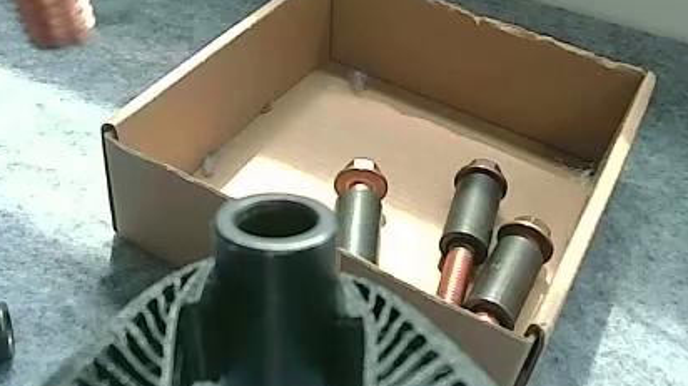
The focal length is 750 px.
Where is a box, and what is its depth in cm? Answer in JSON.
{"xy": [354, 67], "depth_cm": 37.1}
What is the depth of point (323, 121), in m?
0.338
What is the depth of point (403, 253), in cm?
28.1
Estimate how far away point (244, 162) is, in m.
0.312
